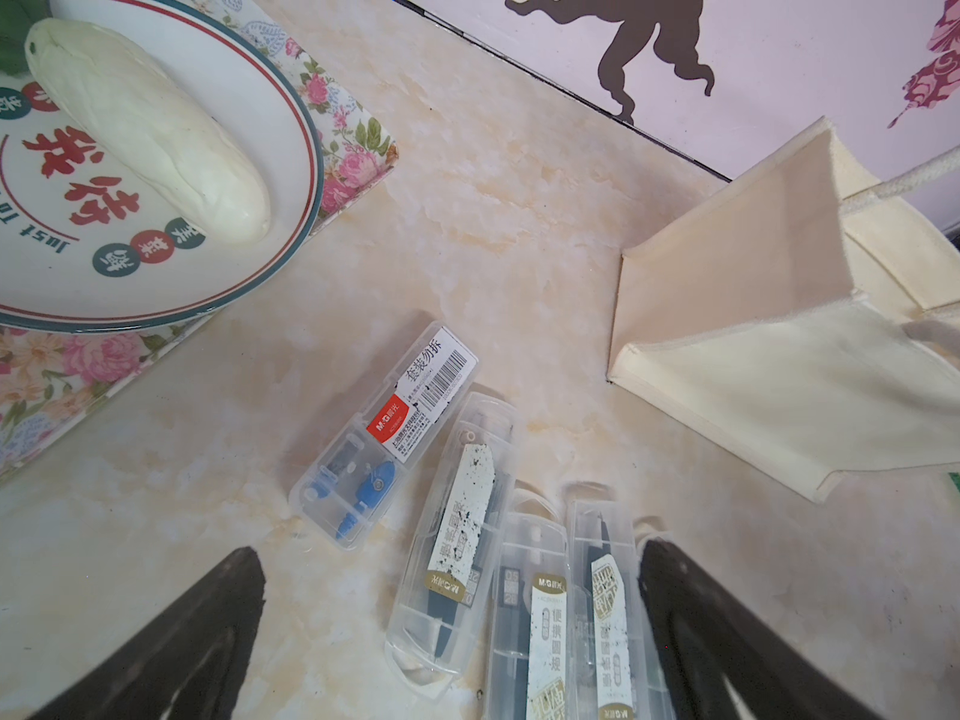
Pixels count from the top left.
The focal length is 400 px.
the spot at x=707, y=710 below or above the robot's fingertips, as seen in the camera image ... Below
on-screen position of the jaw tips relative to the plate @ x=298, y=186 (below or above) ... Below
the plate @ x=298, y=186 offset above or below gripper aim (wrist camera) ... Up 60 mm
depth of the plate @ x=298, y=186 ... 233 mm
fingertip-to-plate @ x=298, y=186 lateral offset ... Left 86 mm
